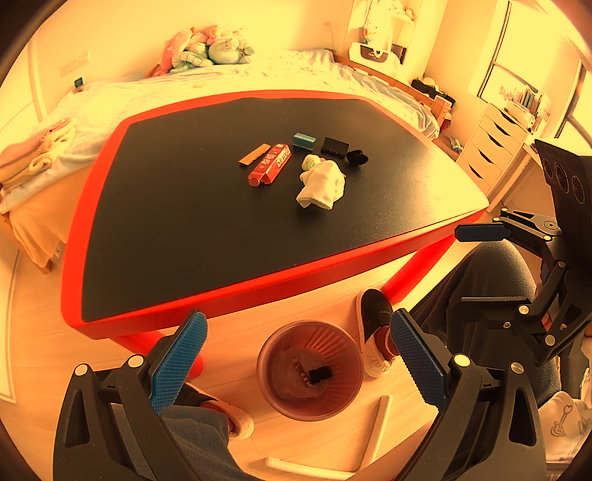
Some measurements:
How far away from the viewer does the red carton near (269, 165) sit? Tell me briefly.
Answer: Looks like 26.3 cm.
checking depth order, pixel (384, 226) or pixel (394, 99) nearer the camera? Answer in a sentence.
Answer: Pixel (384, 226) is in front.
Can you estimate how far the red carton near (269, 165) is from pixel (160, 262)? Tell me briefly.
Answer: About 16.8 cm.
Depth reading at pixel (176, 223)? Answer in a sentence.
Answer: Pixel (176, 223) sits about 21.4 cm away.
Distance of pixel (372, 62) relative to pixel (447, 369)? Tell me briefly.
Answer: 193.1 cm
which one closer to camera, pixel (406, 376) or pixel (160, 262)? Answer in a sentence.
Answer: Pixel (160, 262) is in front.
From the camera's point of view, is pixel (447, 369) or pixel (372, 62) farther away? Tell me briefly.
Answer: Pixel (372, 62), I'd say.
